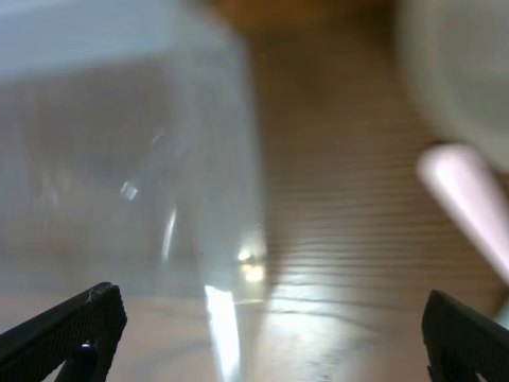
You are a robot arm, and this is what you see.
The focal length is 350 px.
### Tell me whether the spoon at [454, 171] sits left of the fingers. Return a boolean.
False

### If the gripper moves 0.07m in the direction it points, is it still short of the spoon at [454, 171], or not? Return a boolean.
True

